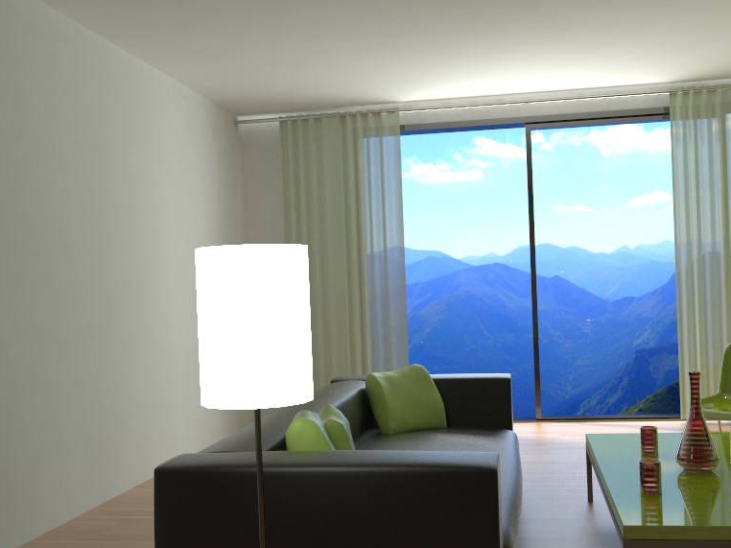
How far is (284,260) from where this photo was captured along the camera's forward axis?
2086 millimetres

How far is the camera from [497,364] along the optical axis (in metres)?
13.0

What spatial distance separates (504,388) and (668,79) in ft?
10.4

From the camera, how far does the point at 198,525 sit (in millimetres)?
2466

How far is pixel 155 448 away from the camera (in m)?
5.41

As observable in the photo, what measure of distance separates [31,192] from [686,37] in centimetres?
398

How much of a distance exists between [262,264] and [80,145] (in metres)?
2.99

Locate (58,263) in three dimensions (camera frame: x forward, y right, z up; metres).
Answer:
(4.40, -1.57, 0.05)

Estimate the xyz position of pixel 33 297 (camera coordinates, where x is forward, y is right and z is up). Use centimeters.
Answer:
(416, -161, -12)

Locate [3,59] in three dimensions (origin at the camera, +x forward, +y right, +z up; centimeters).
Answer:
(402, -168, 100)

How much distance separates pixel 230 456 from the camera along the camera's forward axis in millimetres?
2598

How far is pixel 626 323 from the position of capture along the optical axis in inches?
497

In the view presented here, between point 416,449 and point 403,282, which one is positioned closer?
point 416,449

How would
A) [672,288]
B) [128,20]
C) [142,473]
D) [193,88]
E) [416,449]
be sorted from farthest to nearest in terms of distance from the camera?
[672,288] → [193,88] → [142,473] → [128,20] → [416,449]

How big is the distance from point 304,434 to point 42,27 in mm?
2810

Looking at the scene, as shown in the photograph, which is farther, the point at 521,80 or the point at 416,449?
the point at 521,80

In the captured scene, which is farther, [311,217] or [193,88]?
[311,217]

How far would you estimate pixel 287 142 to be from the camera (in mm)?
7142

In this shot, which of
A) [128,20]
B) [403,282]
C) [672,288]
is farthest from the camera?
[672,288]

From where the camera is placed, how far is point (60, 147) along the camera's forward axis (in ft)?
14.7

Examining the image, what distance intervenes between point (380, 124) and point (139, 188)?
233 centimetres

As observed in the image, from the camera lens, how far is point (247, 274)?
6.72 feet

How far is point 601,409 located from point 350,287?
704cm
